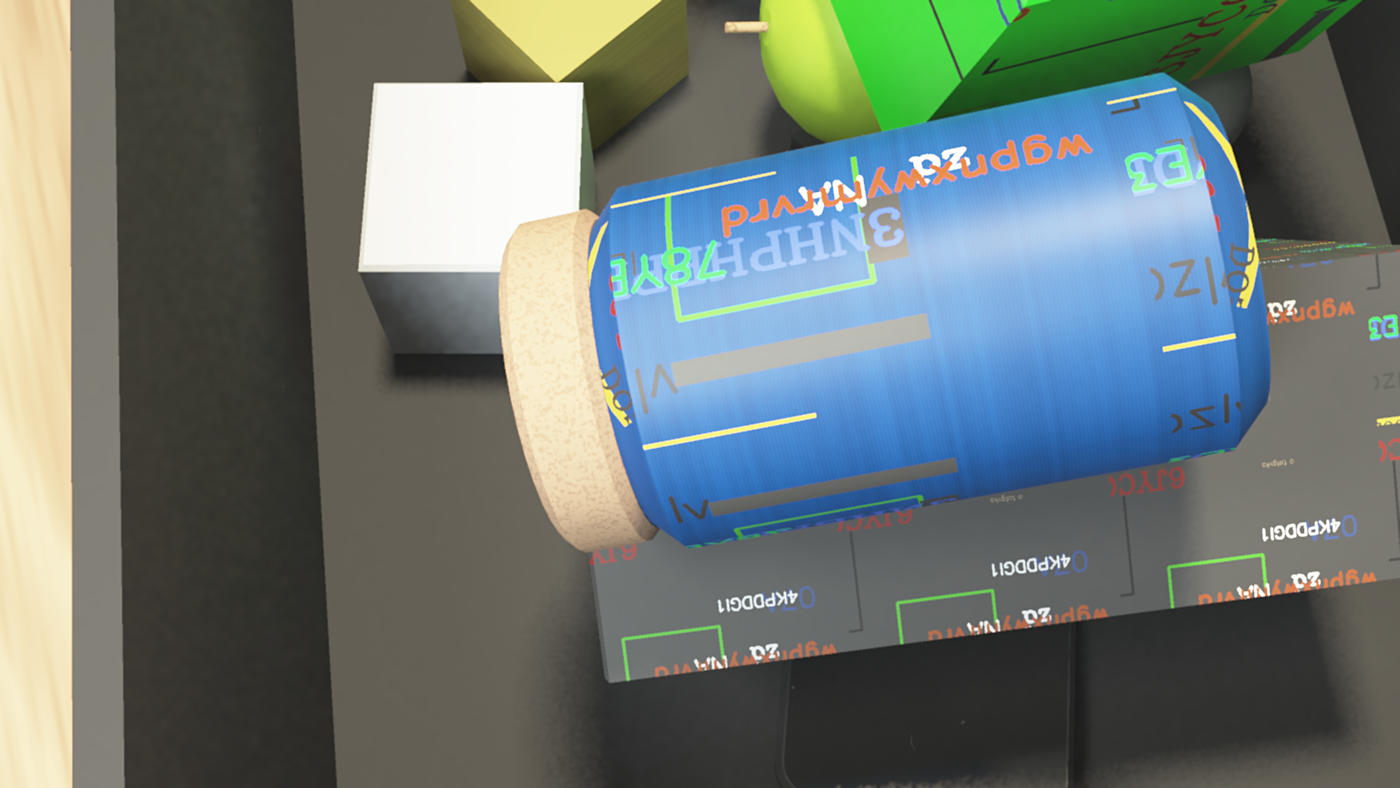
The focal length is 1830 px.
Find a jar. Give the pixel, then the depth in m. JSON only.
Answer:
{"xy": [890, 321], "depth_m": 0.280}

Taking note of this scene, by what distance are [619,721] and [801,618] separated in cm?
9.8

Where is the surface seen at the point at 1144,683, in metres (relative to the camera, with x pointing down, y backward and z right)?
(0.070, -0.440, 0.107)

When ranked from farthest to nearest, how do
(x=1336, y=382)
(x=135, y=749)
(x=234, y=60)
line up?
(x=234, y=60)
(x=1336, y=382)
(x=135, y=749)

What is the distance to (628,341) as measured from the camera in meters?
0.286

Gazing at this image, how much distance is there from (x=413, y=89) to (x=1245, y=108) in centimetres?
20.4

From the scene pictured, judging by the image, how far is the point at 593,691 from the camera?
0.441 m

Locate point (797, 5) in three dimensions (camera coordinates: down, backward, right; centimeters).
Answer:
(-9.1, -43.0, 2.3)

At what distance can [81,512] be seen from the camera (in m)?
0.284

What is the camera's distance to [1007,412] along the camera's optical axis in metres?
0.283

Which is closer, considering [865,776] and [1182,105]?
[1182,105]

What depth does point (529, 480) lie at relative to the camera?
18.18 inches

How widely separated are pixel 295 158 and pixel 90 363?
0.666 ft

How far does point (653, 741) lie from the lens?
1.432 ft

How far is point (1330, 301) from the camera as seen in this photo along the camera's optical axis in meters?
0.354

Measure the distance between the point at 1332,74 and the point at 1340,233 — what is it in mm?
49

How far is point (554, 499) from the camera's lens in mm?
297

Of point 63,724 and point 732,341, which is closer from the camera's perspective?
point 732,341
